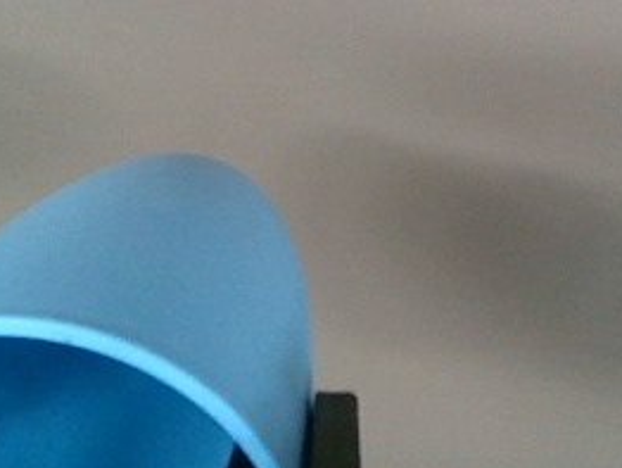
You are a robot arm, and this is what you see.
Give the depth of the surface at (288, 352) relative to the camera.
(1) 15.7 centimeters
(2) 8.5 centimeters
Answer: 1
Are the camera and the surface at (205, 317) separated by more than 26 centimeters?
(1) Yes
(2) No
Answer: 2
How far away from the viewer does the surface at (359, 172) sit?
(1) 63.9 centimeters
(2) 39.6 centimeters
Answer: 2
